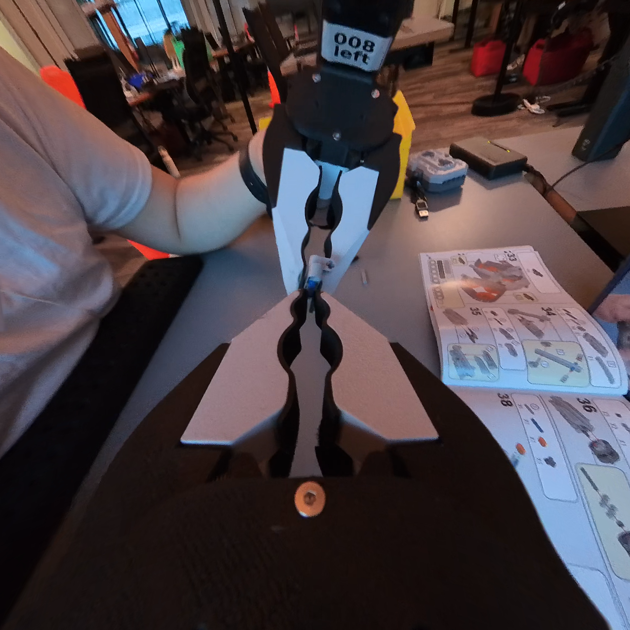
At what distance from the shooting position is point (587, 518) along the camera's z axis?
0.519ft

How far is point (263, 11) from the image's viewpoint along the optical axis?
1975 millimetres

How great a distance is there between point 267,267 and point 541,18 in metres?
4.24

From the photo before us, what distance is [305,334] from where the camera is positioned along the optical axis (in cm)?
29.1

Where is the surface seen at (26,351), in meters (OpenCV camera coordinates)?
(-0.252, 0.032, 0.230)

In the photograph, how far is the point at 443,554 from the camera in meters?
0.04

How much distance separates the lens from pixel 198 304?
356 mm

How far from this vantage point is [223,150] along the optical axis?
3.16m

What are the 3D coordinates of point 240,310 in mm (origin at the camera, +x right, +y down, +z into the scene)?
(-94, -6, 336)

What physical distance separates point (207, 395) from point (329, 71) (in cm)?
21.3

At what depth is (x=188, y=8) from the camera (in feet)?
15.71

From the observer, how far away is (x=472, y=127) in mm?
2321

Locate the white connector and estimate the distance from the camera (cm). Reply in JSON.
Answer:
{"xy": [318, 264], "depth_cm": 14.9}

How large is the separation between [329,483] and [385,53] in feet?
0.71

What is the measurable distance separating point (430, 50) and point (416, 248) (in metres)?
1.50

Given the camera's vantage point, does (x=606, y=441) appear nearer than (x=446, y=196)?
Yes

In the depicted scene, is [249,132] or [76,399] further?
[249,132]

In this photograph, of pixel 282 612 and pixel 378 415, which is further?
pixel 378 415
